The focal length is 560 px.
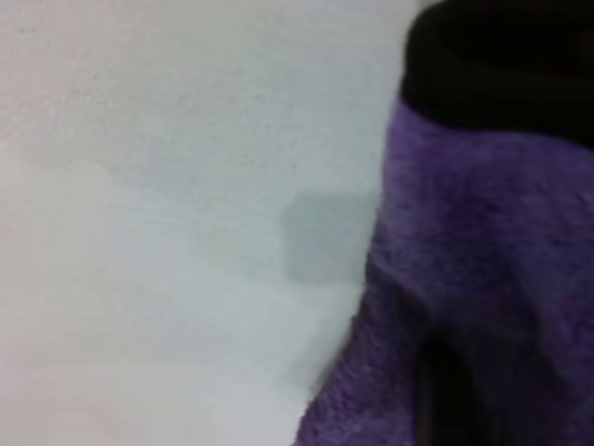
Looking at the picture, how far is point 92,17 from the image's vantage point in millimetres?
106

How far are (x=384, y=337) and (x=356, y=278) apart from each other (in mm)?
14

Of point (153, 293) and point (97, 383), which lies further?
point (97, 383)

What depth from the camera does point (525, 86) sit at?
87 mm

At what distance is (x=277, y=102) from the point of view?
0.11m

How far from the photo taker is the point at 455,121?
93 millimetres

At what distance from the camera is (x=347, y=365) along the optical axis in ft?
0.43

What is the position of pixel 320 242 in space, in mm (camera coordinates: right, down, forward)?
(6, 3, 122)

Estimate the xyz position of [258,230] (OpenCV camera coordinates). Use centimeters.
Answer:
(-0.7, 0.1, 12.4)

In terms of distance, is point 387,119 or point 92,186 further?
point 92,186

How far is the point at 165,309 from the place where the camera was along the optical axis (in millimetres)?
145

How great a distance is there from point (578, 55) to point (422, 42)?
2.3 centimetres

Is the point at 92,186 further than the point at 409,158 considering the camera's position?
Yes

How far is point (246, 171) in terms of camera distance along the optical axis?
0.383 ft

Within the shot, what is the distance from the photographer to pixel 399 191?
0.10 m

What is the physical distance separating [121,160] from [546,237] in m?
0.09

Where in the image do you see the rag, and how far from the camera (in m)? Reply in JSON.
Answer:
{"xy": [484, 279], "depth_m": 0.108}

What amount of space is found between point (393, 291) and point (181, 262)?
51 mm
